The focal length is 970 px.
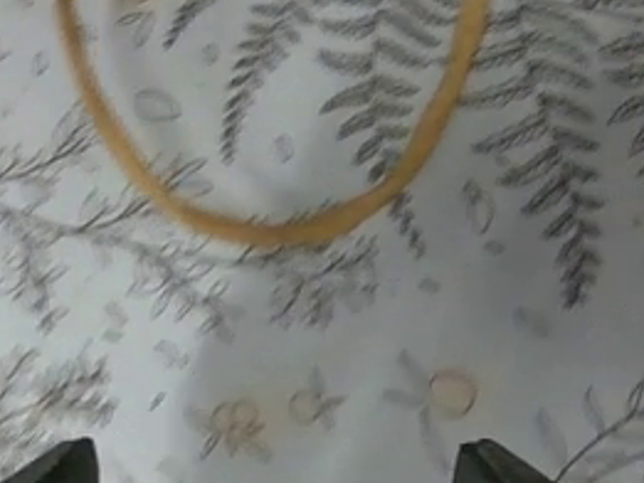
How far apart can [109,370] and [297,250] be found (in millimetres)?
46

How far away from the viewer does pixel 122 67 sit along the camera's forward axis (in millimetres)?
203

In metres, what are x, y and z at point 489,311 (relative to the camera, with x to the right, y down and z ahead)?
(0.030, 0.013, 0.174)

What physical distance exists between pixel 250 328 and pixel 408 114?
0.050 metres

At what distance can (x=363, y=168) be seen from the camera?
0.185 m

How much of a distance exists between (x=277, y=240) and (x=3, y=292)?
0.063 metres

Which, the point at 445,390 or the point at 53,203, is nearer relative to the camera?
the point at 445,390

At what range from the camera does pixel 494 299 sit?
0.174m

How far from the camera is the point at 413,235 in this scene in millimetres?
180

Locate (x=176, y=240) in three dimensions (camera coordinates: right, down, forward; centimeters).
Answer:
(-2.9, 0.0, 19.4)

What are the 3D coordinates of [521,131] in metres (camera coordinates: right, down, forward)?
(0.035, -0.019, 0.177)

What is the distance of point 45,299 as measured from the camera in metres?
0.201

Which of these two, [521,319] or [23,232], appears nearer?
[521,319]

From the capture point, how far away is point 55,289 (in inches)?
7.88

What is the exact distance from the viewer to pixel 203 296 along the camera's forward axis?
7.49 inches

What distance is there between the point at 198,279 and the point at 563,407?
2.90 inches

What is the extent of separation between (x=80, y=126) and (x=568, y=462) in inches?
4.67

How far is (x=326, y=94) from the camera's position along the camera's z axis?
0.189 m

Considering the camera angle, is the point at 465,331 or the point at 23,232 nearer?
the point at 465,331

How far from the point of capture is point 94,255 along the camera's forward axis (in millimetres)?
199
